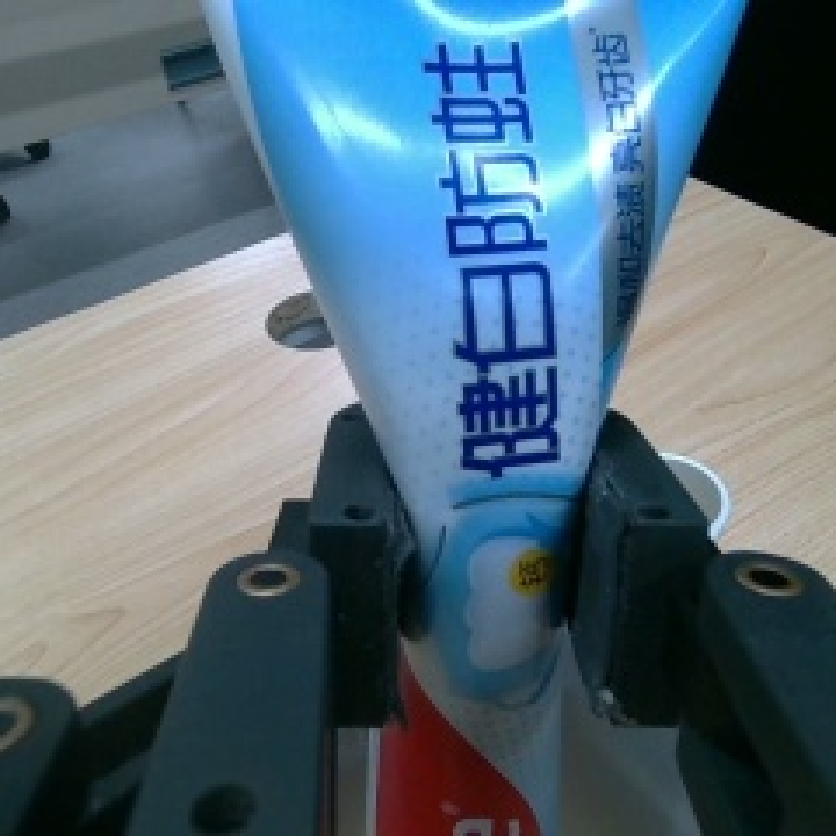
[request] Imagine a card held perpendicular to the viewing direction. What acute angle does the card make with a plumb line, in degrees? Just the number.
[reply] 43
